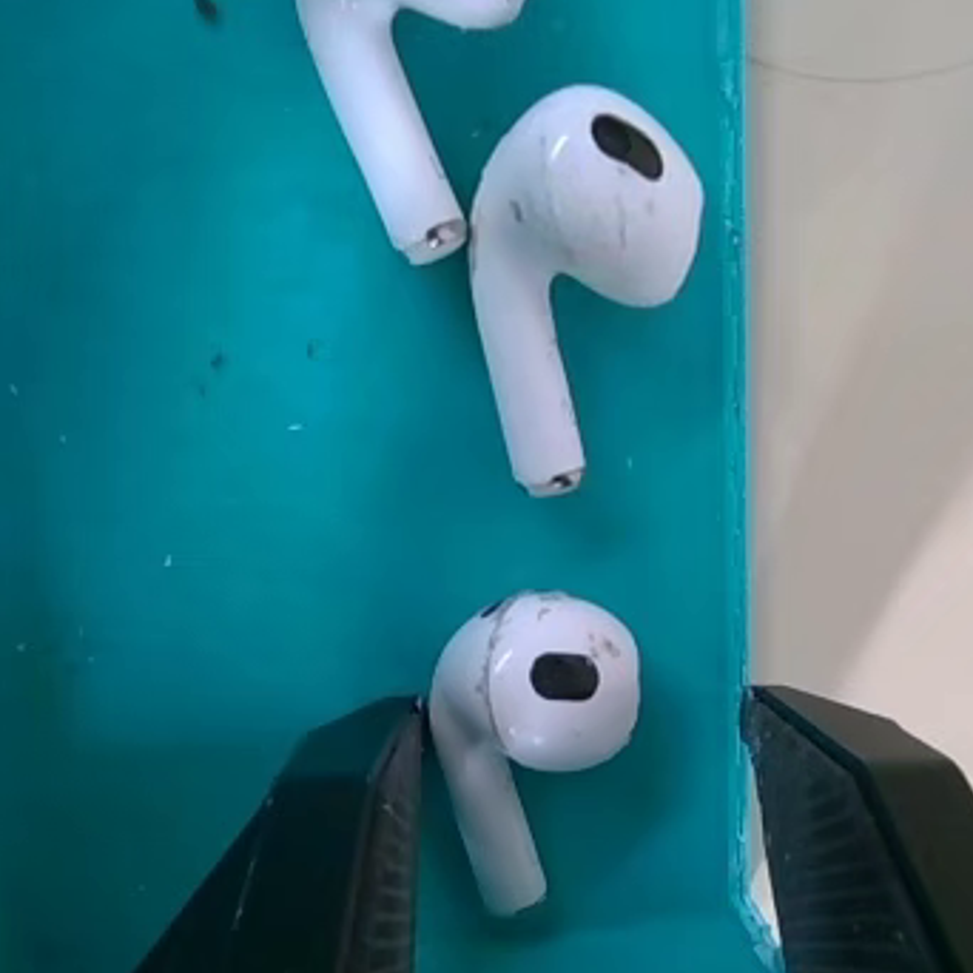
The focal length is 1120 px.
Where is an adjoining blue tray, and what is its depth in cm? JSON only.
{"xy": [75, 450], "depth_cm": 10.2}
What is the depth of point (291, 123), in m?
0.10
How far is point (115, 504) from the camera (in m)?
0.10
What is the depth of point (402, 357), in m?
0.11
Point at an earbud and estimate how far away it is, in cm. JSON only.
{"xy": [539, 678], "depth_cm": 10.4}
